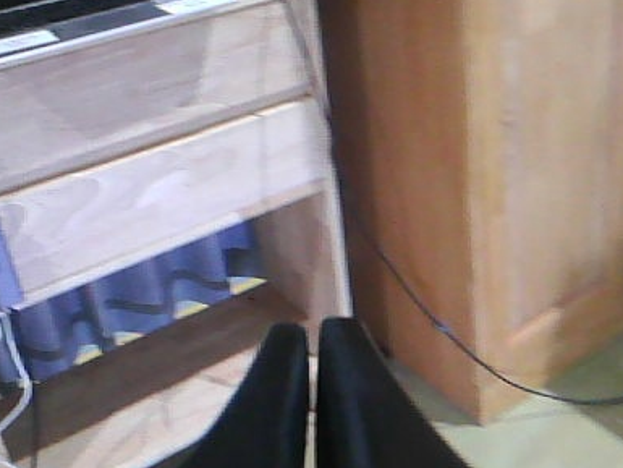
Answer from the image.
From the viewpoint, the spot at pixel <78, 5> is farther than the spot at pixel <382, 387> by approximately 0.927 m.
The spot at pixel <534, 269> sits 1.327 m from the camera.
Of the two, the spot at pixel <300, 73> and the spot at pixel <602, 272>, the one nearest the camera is the spot at pixel <300, 73>.
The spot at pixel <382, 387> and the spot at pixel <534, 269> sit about 1.282 m from each other.
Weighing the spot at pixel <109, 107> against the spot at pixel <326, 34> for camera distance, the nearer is the spot at pixel <109, 107>.
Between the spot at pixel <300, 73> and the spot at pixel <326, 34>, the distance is 0.214 m.
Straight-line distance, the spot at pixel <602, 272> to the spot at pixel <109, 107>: 0.918 m.
